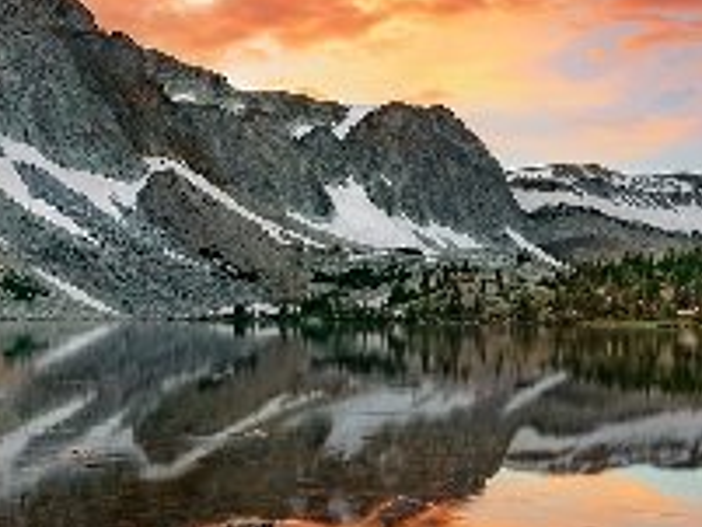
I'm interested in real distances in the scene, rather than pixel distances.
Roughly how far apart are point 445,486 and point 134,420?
78.7 ft

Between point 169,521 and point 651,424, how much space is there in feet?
133

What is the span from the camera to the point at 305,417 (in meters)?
69.3

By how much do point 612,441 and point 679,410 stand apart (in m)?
19.1

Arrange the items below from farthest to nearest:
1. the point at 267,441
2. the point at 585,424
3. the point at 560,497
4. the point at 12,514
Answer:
the point at 585,424, the point at 267,441, the point at 560,497, the point at 12,514

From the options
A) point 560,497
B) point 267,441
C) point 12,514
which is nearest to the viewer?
point 12,514

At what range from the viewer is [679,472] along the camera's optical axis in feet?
166

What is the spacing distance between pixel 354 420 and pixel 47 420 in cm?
1422

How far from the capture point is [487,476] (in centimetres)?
4789

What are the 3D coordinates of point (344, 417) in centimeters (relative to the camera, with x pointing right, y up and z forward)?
(-39, -738, 6951)

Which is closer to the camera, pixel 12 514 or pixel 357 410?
pixel 12 514

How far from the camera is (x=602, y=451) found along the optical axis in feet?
189

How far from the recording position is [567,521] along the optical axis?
3816 centimetres

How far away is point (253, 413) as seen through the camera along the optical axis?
70774 mm

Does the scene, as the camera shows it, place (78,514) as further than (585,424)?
No

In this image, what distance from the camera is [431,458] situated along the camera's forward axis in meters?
52.6

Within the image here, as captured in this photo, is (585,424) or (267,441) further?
(585,424)

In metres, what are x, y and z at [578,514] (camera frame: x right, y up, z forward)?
(6.10, -6.79, 39.60)

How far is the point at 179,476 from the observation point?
147 ft

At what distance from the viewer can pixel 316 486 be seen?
43.5 m

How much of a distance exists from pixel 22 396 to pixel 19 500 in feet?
134

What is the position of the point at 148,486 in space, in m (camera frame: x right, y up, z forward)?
(-5.97, -6.57, 42.17)

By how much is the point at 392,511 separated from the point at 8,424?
28108 mm
